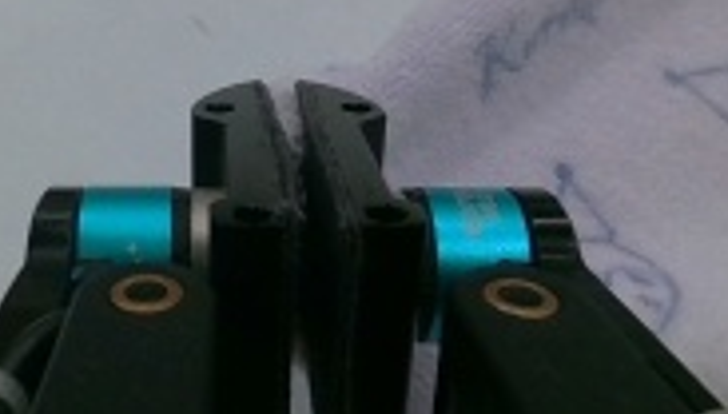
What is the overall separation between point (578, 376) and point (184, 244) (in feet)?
0.124

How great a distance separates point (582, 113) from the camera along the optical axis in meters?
0.178

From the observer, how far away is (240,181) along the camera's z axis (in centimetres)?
8.8

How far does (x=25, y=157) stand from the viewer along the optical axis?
0.578 ft

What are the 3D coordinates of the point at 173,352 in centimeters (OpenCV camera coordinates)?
(-1.4, 1.1, 6.5)

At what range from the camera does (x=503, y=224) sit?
3.42 inches

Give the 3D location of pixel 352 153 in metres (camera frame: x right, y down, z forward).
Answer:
(-0.002, -0.006, 0.094)

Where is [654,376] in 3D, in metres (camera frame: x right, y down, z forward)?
(0.020, 0.012, 0.069)

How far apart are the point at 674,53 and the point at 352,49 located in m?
0.065

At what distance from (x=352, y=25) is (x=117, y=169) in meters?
0.063

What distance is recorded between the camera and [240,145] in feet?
0.315

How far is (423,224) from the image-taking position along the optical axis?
0.272 feet

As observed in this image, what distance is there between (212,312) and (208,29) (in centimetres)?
13.7

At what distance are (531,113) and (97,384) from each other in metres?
0.130

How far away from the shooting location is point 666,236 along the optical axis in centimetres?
17.5

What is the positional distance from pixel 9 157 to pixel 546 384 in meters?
0.142

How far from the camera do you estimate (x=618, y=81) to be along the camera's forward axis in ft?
0.594

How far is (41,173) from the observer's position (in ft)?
0.574
